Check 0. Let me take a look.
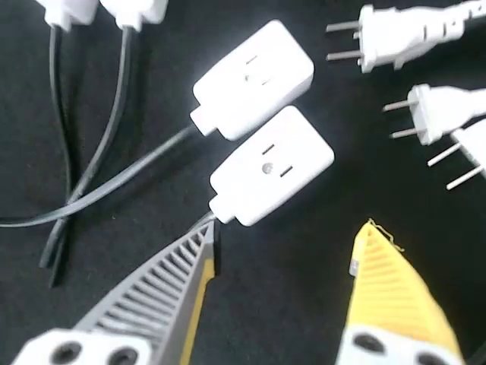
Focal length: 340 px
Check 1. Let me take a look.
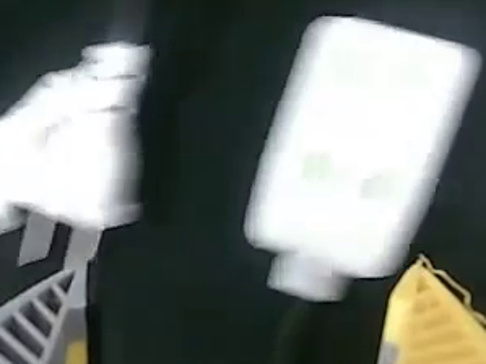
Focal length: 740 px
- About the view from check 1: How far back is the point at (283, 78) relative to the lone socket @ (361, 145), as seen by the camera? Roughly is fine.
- 1 in
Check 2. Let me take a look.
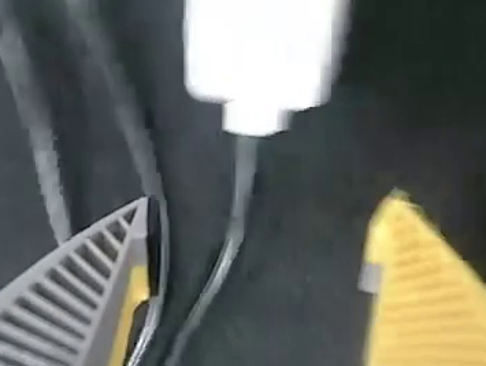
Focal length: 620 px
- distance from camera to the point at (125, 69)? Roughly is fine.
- 6 in
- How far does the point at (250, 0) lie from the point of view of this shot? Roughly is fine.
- 5 in
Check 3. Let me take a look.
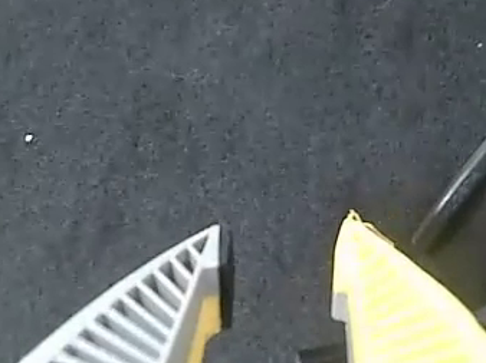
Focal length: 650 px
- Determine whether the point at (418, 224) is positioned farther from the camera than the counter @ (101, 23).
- No
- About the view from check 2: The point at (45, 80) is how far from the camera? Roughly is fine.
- 7 in
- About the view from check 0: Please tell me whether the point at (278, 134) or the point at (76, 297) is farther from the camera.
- The point at (76, 297)
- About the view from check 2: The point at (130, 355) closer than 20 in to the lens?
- Yes
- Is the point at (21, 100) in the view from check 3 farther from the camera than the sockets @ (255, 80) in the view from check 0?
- Yes
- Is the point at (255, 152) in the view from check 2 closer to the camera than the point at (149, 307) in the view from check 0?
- No
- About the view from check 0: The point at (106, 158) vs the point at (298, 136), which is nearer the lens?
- The point at (298, 136)
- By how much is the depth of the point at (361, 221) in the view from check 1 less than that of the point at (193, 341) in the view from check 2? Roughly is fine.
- 1 in
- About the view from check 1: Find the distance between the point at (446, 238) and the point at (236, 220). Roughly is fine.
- 2 in
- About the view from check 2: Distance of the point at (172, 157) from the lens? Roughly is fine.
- 7 in
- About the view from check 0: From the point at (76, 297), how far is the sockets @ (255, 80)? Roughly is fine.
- 5 in
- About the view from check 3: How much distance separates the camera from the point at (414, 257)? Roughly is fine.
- 6 in
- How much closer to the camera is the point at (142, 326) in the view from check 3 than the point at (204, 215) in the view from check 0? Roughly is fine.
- 3 in
